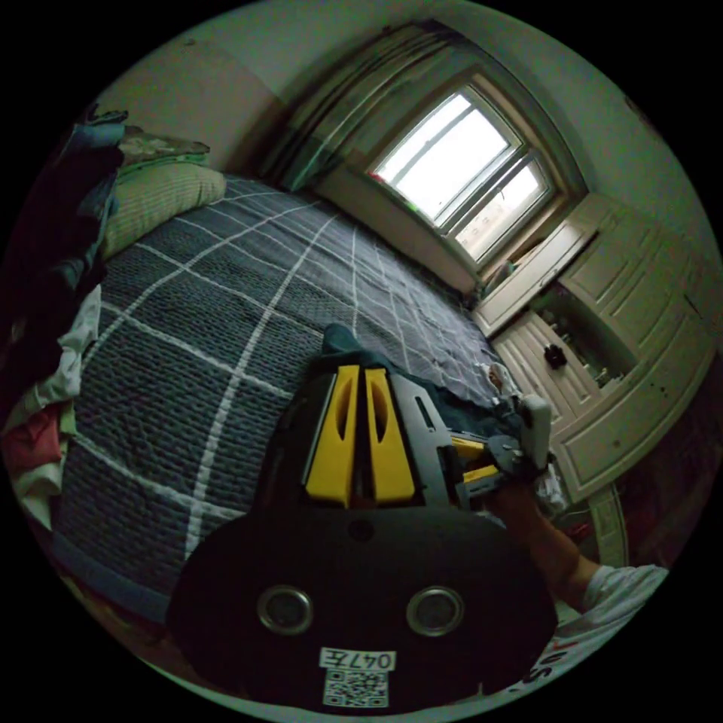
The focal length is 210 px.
Prompt: how far between the point at x=236, y=270 and the point at x=497, y=318
Report lengths in cm. A rough figure will do. Digits only.
Response: 269

Prompt: Please tell me the depth of the point at x=236, y=270 as seen from the camera. Report lengths in cm. A rough figure will do. Digits only.
Response: 48

Prompt: Next, the distance between the point at x=461, y=388 and the point at x=181, y=457. Report lengths in cm. A rough figure will do. Digits only.
Response: 108

